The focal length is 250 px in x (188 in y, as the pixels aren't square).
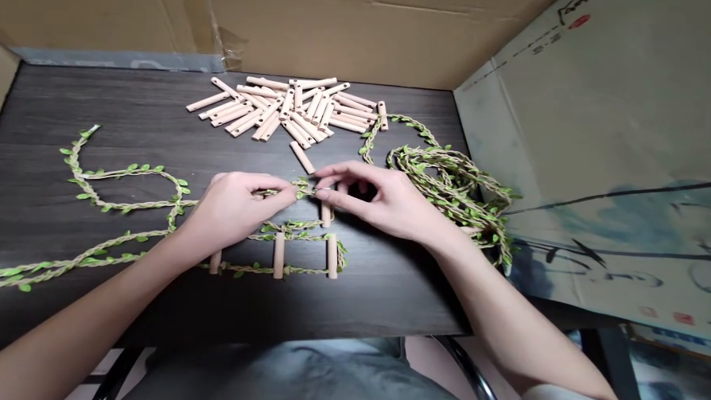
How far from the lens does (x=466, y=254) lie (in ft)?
0.882

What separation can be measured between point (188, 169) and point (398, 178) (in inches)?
9.35

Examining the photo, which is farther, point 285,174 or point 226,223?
point 285,174

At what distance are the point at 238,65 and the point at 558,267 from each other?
47.7cm

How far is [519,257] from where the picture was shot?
350 mm

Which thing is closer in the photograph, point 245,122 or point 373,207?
point 373,207

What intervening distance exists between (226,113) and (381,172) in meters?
0.218

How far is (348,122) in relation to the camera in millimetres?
336

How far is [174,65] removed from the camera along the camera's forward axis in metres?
0.268

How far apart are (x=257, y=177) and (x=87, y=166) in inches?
8.40

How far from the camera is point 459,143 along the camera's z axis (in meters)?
0.394

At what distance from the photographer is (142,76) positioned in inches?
10.33

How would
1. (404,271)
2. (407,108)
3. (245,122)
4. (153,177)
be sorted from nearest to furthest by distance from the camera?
1. (153,177)
2. (245,122)
3. (404,271)
4. (407,108)

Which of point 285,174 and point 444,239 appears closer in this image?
point 444,239

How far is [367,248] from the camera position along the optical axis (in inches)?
12.68

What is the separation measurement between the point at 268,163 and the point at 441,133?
0.838ft

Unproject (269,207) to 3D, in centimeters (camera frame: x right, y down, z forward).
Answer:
(-8.0, 1.0, 22.9)

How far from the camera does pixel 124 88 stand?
253 mm

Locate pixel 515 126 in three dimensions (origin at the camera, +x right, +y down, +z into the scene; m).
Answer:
(0.184, -0.118, 0.336)

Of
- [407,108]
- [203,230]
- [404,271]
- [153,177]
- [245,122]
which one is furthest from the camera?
[407,108]

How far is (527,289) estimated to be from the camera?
0.342 m

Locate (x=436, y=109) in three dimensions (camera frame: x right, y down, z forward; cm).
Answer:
(12.0, -18.1, 39.8)

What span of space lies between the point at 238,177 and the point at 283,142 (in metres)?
0.118
